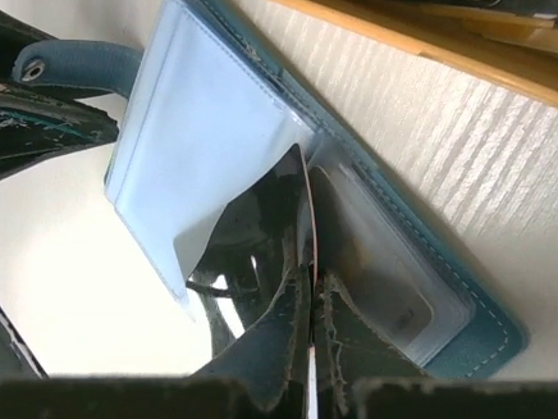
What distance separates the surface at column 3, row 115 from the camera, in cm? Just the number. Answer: 19.4
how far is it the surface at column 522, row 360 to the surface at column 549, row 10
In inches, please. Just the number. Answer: 3.2
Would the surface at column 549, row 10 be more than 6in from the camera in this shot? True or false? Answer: False
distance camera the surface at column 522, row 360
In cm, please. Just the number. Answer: 13.0
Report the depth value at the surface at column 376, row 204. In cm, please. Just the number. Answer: 14.7
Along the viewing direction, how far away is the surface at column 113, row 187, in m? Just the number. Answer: 0.238
